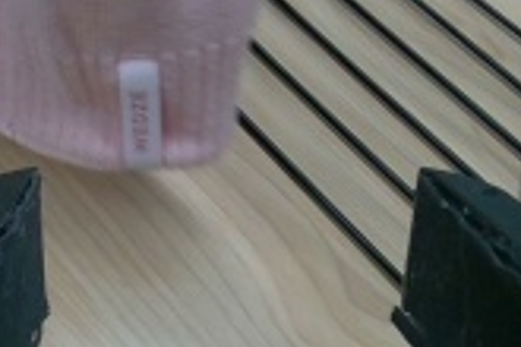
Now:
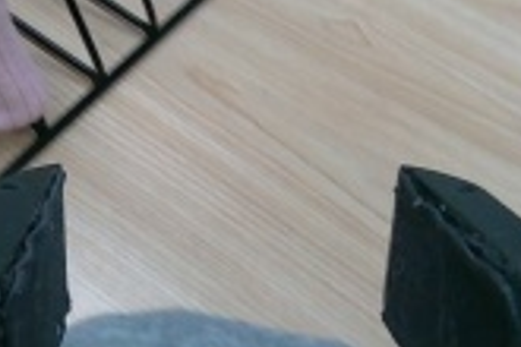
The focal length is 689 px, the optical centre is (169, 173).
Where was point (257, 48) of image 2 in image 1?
out of view
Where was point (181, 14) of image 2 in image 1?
out of view
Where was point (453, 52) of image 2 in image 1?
out of view
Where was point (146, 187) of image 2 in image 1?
out of view
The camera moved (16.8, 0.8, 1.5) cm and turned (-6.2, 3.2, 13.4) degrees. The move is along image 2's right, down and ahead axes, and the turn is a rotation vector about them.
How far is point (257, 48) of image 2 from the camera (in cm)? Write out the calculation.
Match in image 1: out of view, so can't triangulate
Estimated depth ≈ 27.0 cm
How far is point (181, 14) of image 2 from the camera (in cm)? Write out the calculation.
Match in image 1: out of view, so can't triangulate
Estimated depth ≈ 27.3 cm
